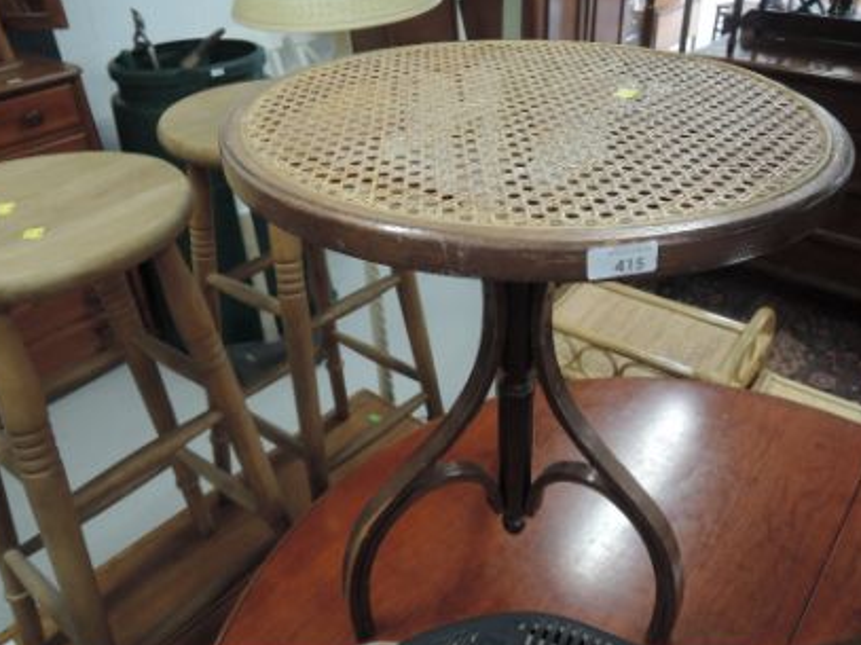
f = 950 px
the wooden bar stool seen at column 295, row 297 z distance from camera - 157 centimeters
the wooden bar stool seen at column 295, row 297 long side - 68 centimeters
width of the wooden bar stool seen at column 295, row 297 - 34 centimeters
